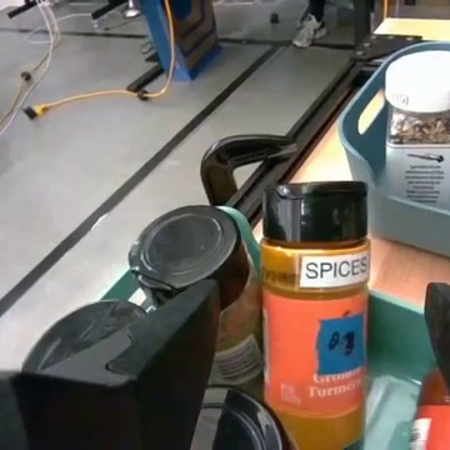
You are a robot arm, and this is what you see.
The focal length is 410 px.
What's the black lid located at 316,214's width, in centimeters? 2.3
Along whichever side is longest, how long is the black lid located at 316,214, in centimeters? 4.2
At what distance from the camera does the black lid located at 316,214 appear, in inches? 6.2
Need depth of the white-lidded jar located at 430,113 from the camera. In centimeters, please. 21.2
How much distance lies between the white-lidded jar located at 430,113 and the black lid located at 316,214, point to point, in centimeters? 10.1
